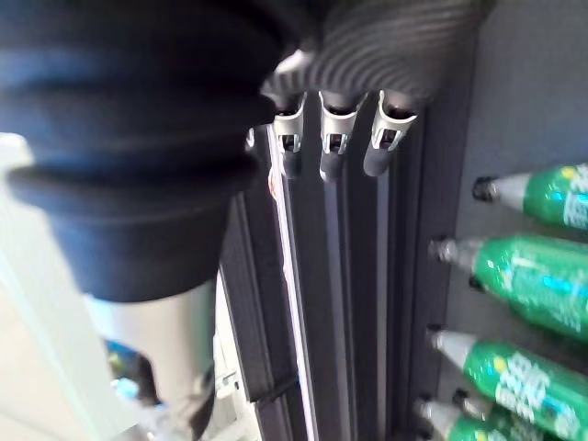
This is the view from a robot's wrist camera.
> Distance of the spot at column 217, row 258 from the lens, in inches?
2.9 in
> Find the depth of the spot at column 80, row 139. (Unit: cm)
4.4 cm
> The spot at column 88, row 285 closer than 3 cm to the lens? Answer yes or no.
No
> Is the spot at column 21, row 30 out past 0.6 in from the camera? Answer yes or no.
Yes
